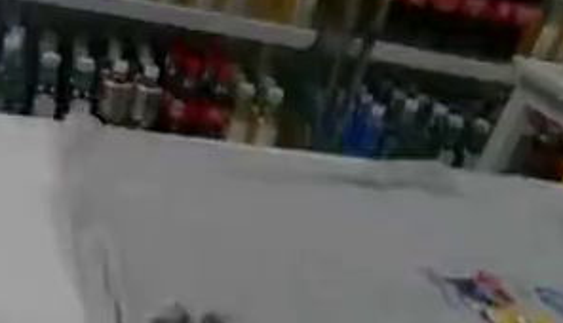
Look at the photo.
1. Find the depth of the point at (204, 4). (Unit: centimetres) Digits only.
129.6
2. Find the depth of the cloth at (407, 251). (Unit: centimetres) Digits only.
50.5
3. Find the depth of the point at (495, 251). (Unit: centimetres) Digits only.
55.3
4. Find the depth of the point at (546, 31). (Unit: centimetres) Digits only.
161.9
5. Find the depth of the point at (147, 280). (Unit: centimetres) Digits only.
37.0
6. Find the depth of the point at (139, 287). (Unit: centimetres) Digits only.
36.2
